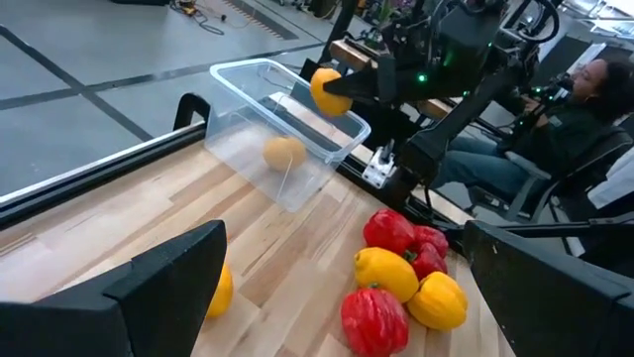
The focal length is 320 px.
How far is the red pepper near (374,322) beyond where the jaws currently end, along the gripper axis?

21.0 centimeters

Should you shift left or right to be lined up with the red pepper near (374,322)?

Right

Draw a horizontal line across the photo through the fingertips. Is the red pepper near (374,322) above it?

No

